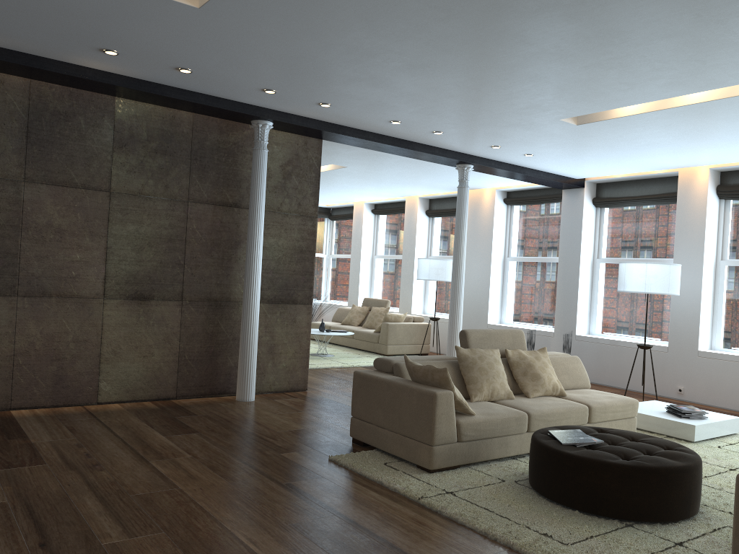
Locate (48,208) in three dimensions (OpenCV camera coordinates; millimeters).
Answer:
(-2861, -608, 5708)

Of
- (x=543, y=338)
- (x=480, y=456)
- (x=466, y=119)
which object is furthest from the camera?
(x=543, y=338)

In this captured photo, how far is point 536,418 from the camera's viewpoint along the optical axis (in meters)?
5.04

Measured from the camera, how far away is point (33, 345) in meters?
5.68

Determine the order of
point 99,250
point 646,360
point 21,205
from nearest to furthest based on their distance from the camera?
point 21,205, point 99,250, point 646,360

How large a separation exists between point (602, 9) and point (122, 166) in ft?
14.5

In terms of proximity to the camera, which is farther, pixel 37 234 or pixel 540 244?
pixel 540 244

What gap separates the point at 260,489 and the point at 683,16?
3.81 metres

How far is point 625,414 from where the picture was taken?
577 centimetres

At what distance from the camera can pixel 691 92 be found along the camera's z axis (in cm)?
517

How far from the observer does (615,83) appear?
16.6 ft

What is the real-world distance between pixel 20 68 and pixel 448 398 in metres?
4.34

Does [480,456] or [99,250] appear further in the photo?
[99,250]

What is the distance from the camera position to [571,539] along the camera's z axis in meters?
3.42

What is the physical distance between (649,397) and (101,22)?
25.0 feet

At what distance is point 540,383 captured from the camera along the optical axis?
5.61 m

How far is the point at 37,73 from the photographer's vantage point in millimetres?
5370

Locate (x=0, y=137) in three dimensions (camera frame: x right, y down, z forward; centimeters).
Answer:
(-315, -119, 547)

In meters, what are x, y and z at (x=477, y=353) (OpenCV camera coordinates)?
(0.92, 0.65, 5.43)

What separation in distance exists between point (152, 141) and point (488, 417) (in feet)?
13.4

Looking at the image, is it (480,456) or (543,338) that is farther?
(543,338)

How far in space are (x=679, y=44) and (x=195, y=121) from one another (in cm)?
443

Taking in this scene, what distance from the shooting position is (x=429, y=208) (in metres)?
12.9
